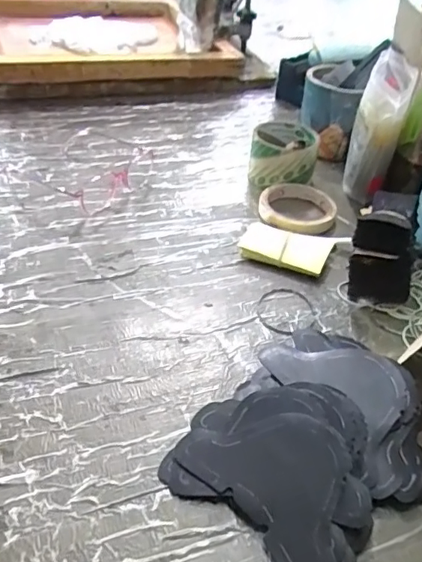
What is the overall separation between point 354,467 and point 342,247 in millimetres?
290

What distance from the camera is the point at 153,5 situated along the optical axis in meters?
1.109

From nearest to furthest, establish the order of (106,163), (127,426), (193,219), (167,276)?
1. (127,426)
2. (167,276)
3. (193,219)
4. (106,163)

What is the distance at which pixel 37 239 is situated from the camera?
573 mm

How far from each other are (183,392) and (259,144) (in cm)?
35.7

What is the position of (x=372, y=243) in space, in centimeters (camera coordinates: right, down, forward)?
(15.4, -3.6, 50.0)

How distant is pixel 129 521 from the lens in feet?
1.139

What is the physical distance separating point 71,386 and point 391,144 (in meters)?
0.446

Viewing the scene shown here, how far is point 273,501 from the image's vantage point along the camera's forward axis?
1.140 ft

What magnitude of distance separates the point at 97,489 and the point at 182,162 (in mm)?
481

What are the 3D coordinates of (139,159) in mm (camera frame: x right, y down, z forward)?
(-94, -161, 713)

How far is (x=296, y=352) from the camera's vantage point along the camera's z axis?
44.3 centimetres

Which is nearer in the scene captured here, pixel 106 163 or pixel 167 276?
pixel 167 276

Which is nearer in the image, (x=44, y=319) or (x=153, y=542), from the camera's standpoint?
(x=153, y=542)

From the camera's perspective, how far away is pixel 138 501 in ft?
1.175

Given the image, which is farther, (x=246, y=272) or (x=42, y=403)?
(x=246, y=272)

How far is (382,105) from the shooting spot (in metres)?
0.580

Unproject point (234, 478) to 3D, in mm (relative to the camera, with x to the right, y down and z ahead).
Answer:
(17, 137, 362)

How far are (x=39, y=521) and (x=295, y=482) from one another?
0.169 m

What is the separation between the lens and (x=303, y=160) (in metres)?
0.651

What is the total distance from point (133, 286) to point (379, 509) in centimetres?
30.1

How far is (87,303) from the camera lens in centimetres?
50.4

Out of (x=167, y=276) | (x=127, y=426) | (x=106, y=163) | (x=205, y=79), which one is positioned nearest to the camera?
(x=127, y=426)
